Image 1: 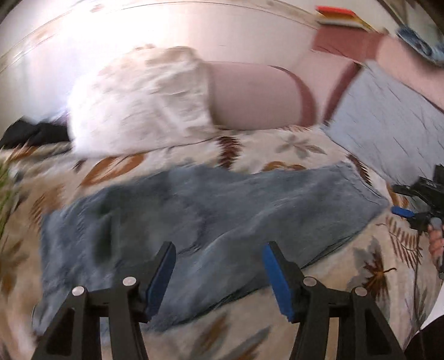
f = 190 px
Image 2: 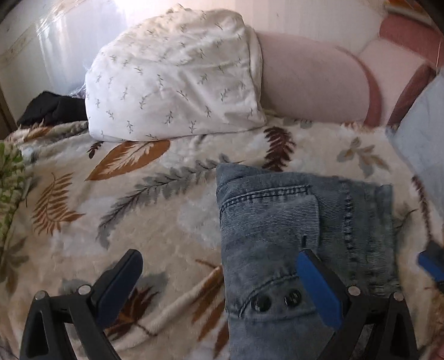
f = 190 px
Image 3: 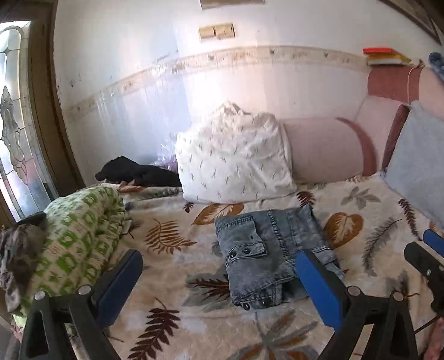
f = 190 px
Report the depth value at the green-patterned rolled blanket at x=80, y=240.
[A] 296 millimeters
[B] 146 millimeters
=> [A] 296 millimeters
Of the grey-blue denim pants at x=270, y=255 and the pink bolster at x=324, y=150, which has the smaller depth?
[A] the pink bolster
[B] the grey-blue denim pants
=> [B] the grey-blue denim pants
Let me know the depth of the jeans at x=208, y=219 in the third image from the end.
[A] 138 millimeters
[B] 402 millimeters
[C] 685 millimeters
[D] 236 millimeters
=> [D] 236 millimeters
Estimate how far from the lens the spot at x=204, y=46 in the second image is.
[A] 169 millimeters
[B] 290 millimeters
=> [B] 290 millimeters
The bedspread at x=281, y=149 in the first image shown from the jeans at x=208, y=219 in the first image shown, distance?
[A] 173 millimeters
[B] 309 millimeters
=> [B] 309 millimeters
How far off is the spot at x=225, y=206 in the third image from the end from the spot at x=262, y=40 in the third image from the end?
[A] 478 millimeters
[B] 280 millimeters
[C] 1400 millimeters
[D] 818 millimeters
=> [D] 818 millimeters
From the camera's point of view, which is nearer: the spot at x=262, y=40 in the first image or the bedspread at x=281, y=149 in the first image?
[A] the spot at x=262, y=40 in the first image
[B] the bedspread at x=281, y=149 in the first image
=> [B] the bedspread at x=281, y=149 in the first image
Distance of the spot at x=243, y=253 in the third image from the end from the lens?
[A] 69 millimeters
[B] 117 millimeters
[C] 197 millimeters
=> [C] 197 millimeters
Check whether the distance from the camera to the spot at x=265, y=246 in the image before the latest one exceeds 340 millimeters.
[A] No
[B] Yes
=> [A] No
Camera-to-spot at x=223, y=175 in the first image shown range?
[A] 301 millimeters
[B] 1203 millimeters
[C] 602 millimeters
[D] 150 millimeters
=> [A] 301 millimeters
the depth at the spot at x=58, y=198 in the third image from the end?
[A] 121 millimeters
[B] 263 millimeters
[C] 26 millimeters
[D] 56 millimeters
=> [B] 263 millimeters
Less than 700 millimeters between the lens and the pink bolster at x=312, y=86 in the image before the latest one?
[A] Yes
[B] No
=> [A] Yes
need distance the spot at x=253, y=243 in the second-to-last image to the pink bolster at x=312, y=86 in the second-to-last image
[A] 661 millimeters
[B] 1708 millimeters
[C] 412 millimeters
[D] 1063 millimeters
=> [C] 412 millimeters
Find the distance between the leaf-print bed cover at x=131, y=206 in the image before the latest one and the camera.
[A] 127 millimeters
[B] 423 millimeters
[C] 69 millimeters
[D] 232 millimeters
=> [D] 232 millimeters
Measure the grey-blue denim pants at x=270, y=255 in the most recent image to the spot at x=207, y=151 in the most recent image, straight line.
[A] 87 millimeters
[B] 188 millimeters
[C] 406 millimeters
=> [C] 406 millimeters
